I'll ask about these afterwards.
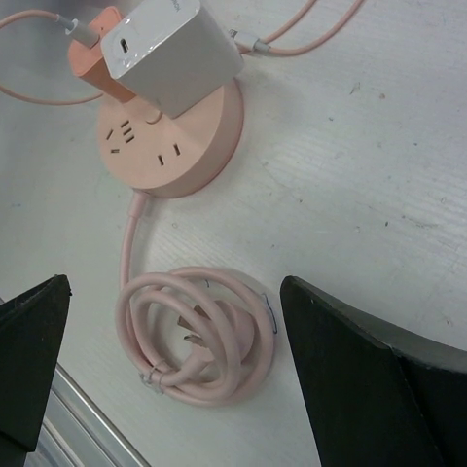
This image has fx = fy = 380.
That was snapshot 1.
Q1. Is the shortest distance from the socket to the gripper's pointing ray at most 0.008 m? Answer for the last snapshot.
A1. No.

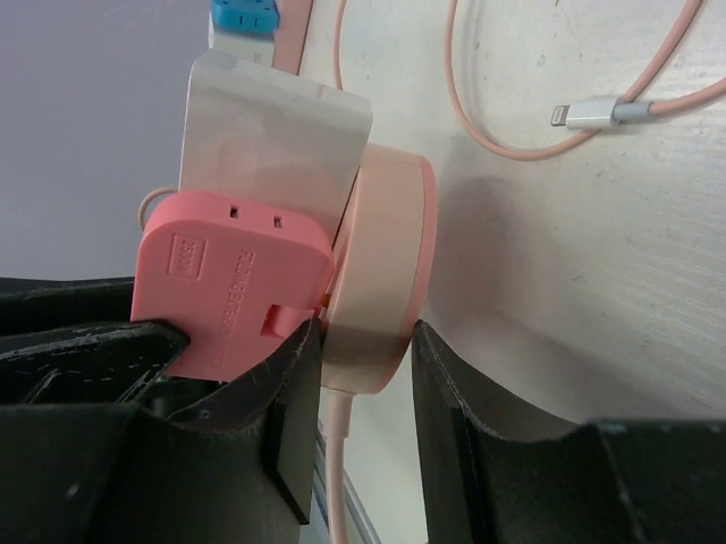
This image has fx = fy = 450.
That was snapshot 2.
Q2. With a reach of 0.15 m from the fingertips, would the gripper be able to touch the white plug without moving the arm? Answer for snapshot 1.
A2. Yes.

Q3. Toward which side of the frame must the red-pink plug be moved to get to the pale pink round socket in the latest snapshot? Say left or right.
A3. Right.

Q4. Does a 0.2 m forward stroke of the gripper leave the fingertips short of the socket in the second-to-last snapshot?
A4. No.

